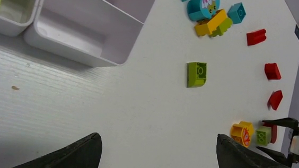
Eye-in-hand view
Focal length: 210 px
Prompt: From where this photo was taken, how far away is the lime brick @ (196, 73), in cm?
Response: 40.1 cm

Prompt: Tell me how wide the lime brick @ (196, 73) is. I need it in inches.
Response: 1.5 in

